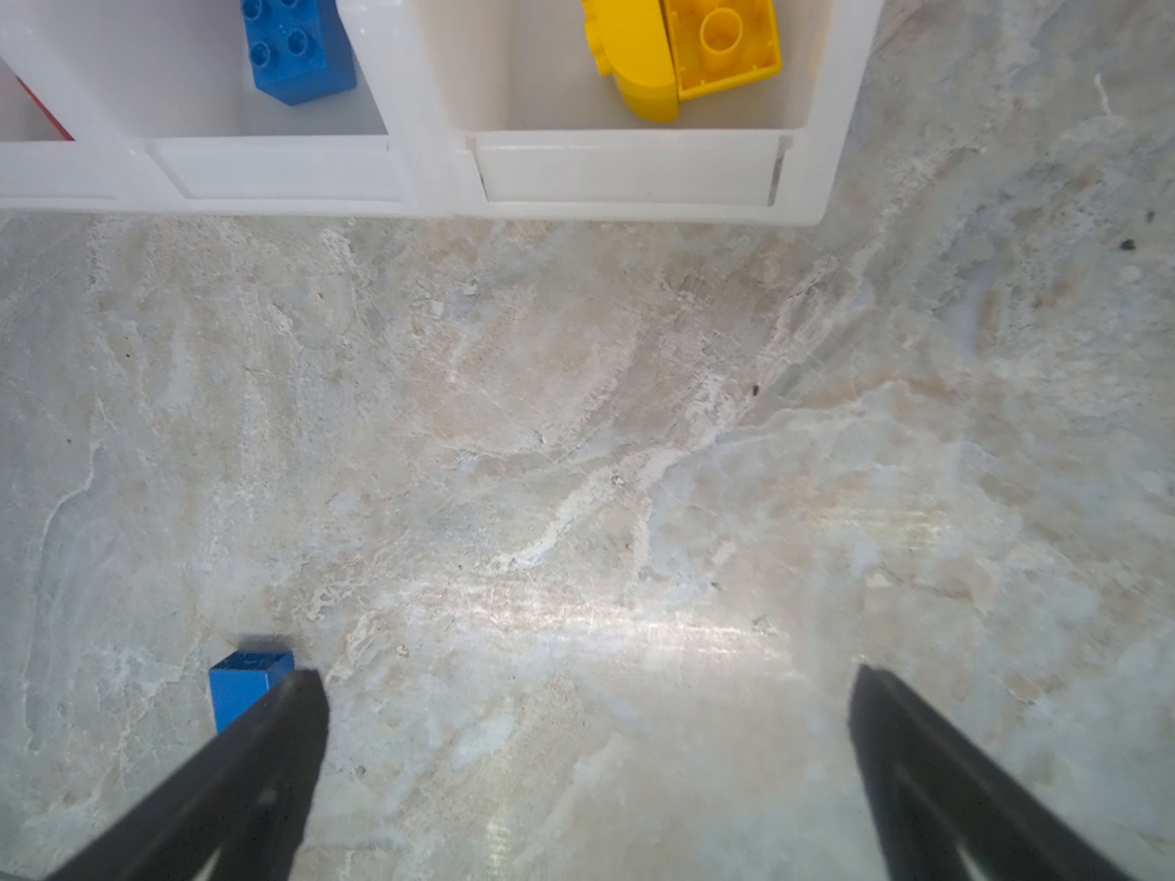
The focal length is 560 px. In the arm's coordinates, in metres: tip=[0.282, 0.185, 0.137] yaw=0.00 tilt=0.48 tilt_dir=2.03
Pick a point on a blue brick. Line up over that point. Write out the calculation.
Blue brick: at (301, 56)
Where the gripper would land: (660, 508)
Error right in the image ≈ -0.128 m
Error up in the image ≈ 0.158 m
Image right, in the arm's axes = (cos(yaw), sin(yaw)) = (cos(0.00), sin(0.00)) = (1.000, 0.000)
Image up, in the arm's axes = (-sin(yaw), cos(yaw)) = (0.000, 1.000)
Move = error right * image right + error up * image up = -0.128 * (1.000, 0.000) + 0.158 * (0.000, 1.000) = (-0.128, 0.158) m
Target = tip + move = (0.282, 0.185) + (-0.128, 0.158) = (0.154, 0.343) m
Length of the move = sqrt((-0.128)^2 + 0.158^2) = 0.203 m
Lined up to begin with (within 0.02 m)? 0.203 >= 0.02, so no
